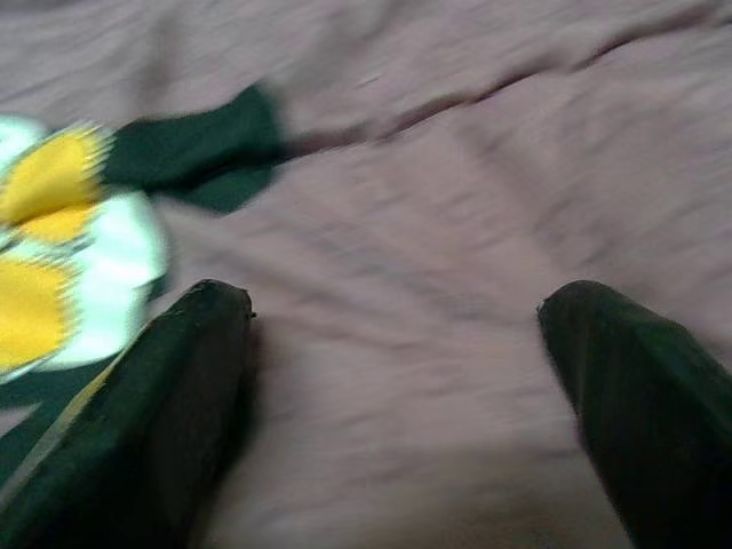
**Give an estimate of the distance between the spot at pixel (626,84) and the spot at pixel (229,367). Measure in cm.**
12.4 cm

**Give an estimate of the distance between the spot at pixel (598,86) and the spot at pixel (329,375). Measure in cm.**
10.6 cm

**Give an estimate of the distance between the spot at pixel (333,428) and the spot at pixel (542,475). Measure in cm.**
4.1 cm

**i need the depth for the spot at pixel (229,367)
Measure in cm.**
8.5 cm

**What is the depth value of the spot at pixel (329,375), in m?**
0.101 m

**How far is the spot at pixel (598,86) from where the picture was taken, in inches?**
5.0 in

